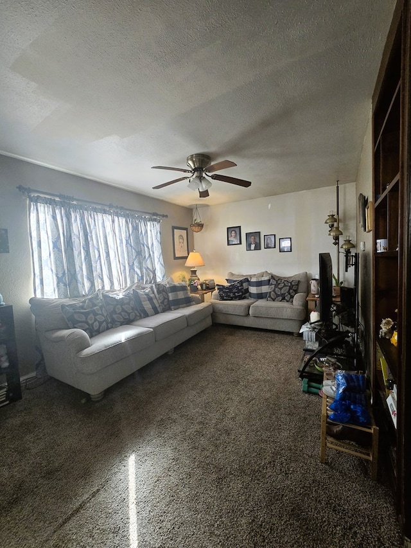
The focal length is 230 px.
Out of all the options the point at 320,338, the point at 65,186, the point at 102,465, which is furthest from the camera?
the point at 65,186

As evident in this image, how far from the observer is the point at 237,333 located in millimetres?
3809

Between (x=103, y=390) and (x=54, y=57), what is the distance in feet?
8.30

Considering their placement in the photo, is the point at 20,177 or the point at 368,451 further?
the point at 20,177

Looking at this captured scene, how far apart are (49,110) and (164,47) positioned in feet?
3.54

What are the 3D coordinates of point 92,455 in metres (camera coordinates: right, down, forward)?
(-0.78, 1.25, 1.56)

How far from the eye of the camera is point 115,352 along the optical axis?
2.24 m

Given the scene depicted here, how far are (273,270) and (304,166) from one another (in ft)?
6.94

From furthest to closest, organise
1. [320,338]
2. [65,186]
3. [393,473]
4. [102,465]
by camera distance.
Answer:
1. [65,186]
2. [320,338]
3. [102,465]
4. [393,473]

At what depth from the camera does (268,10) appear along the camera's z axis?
1073 millimetres

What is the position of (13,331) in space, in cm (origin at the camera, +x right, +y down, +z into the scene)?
(-190, 57, 224)

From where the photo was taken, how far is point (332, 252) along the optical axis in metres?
4.12

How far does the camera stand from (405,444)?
3.11ft

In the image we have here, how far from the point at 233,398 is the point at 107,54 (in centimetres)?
265

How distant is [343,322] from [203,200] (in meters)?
3.47

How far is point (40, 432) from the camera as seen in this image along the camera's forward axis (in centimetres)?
179

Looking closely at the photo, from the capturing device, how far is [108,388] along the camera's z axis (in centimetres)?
239

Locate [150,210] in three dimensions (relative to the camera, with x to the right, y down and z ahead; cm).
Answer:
(-102, -119, 422)

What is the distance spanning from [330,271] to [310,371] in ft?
3.33

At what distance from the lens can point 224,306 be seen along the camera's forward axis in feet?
13.3

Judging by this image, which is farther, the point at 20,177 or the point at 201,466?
the point at 20,177

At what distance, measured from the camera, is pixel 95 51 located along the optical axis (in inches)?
49.5

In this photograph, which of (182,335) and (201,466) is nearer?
(201,466)
